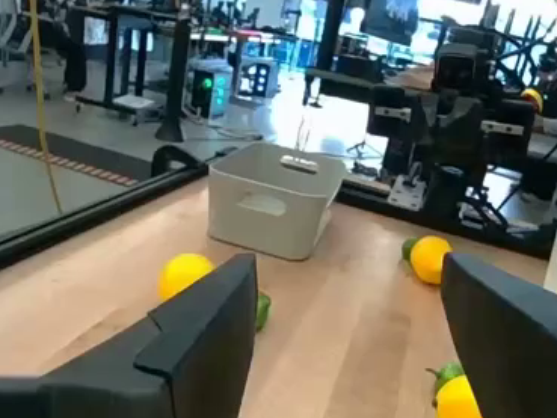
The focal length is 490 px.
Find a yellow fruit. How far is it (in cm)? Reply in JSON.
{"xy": [186, 269], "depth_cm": 39.7}
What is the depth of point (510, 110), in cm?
55.0
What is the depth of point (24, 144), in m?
3.376
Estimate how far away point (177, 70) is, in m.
4.036
